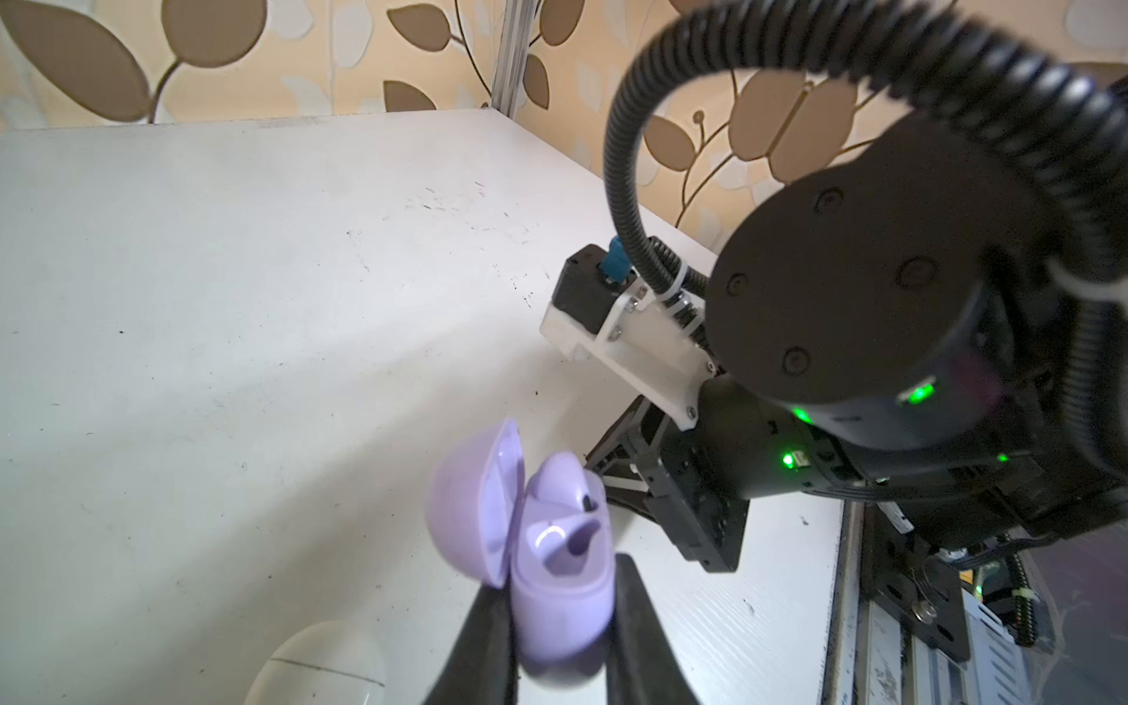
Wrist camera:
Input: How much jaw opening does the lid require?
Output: 1.9 cm
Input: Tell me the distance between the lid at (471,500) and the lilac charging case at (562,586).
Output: 2.3 cm
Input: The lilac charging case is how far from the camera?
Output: 7.0 cm
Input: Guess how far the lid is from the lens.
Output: 7.7 cm
